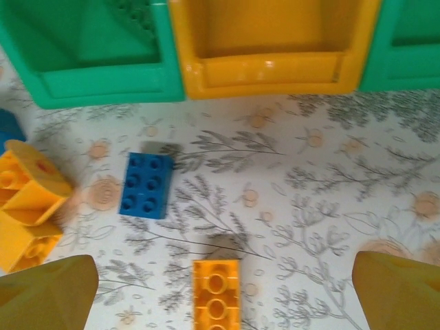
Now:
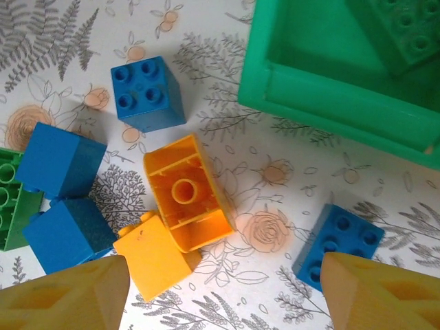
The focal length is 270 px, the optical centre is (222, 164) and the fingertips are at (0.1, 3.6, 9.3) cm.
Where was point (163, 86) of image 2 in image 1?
out of view
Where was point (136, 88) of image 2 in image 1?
out of view
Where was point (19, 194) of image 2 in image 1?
out of view
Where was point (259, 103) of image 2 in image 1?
[54, 103]
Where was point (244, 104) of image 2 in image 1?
[46, 107]
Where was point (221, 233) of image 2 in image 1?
[51, 202]
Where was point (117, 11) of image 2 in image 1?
out of view
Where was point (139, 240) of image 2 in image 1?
out of view
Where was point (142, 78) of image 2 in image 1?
out of view
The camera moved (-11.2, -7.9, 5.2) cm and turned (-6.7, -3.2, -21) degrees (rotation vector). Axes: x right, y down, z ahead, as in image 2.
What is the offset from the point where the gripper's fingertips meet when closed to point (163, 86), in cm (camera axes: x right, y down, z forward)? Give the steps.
Match in image 1: out of view, so can't triangulate
Depth ~ 15.2 cm
Right of the camera = (x - centre x) * depth / focal length = (163 - 222) * 15.2 / 270 = -3.3 cm
Down from the camera = (y - centre y) * depth / focal length = (86 - 164) * 15.2 / 270 = -4.4 cm
Offset = (right, down, depth) - fingertips = (-3.3, -4.4, 15.2) - (0.1, 3.6, 9.3) = (-3.4, -8.0, 5.9) cm
Between the fingers? no
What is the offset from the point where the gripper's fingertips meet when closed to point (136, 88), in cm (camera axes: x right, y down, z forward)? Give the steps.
Match in image 1: out of view, so can't triangulate
Depth ~ 15.2 cm
Right of the camera = (x - centre x) * depth / focal length = (136 - 222) * 15.2 / 270 = -4.8 cm
Down from the camera = (y - centre y) * depth / focal length = (88 - 164) * 15.2 / 270 = -4.3 cm
Offset = (right, down, depth) - fingertips = (-4.8, -4.3, 15.2) - (0.1, 3.6, 9.3) = (-4.9, -7.9, 5.9) cm
Between the fingers? no
